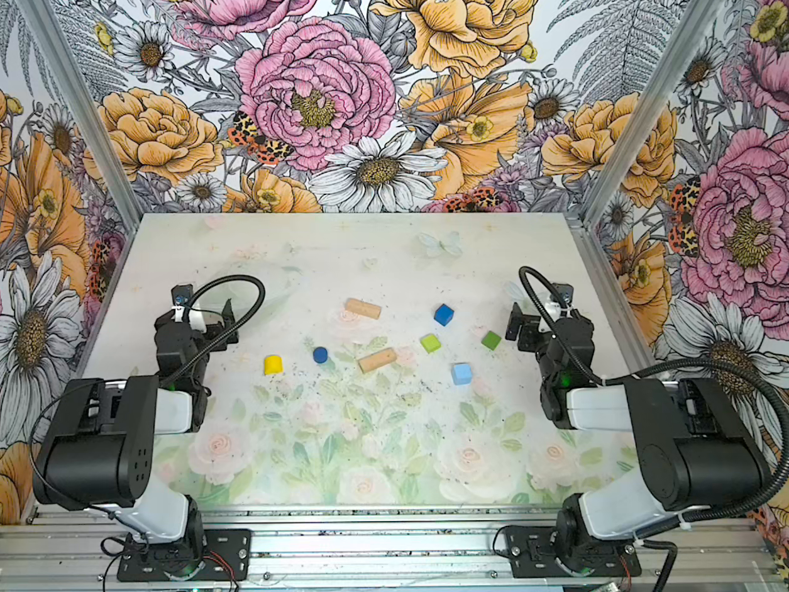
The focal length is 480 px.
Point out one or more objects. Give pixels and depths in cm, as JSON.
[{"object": "dark green wooden cube", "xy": [491, 339], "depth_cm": 100.9}, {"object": "yellow wooden block", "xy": [273, 364], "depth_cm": 96.0}]
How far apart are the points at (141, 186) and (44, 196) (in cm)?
30.7
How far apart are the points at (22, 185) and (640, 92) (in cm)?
122.9
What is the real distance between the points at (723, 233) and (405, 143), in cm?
63.2
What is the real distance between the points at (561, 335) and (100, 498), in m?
0.641
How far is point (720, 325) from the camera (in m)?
0.860
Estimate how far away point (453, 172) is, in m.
1.171
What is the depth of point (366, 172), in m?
1.172
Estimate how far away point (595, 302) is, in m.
1.077
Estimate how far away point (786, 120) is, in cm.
73.1
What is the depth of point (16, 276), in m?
0.815
